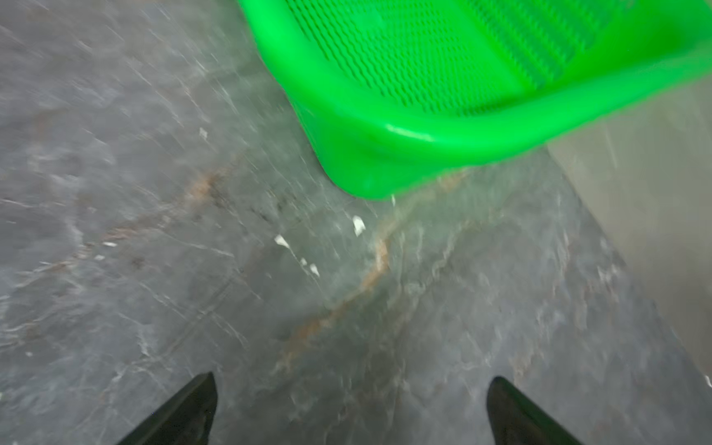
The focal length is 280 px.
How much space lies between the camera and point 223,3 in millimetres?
228

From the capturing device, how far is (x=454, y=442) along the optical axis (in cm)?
13.5

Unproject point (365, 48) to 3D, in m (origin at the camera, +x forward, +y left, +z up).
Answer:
(0.225, -0.007, 0.129)

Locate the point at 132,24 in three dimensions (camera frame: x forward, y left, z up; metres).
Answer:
(0.201, 0.161, 0.133)

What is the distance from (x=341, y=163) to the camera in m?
0.144

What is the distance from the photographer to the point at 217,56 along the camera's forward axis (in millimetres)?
205

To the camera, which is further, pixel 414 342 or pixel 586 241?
pixel 586 241

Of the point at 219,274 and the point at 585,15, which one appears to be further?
the point at 585,15

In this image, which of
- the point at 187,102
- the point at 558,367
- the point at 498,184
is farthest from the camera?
the point at 498,184

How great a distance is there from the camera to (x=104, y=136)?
16.3cm

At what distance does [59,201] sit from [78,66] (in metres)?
0.094

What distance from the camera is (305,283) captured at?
0.151 metres

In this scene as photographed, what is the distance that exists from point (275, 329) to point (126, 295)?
0.073 meters

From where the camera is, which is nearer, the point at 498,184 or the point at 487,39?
the point at 498,184

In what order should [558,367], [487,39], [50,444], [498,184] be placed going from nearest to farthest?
[50,444] < [558,367] < [498,184] < [487,39]

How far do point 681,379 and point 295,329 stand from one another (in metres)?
0.240

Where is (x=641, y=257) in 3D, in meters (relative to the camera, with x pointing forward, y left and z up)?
(0.206, -0.210, -0.024)

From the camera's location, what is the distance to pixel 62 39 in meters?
0.185

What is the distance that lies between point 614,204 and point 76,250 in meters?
0.354

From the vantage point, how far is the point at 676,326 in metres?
0.189

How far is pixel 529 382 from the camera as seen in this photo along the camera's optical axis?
15.4 cm

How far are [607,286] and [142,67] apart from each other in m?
0.346

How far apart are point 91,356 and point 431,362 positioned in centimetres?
16.1
